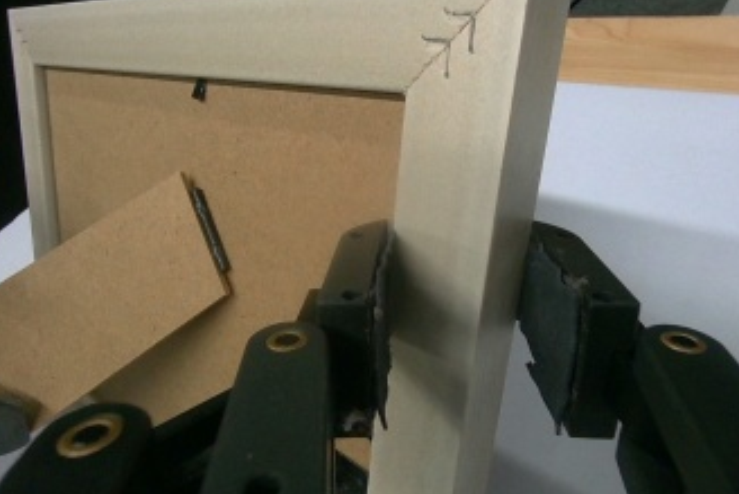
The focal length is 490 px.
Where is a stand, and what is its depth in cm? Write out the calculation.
Location: (75, 298)
Opposite edges: (48, 254), (120, 368)
Span in the image = √((120 − 48)² + (368 − 254)²) = 135 px
True span ≈ 4.9 cm
Distance from the camera = focal length × true span ÷ span in the image = 490 × 4.9 ÷ 135 = 17.8 cm
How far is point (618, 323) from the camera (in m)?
0.075
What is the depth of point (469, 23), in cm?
8.3
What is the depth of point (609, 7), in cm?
135.4
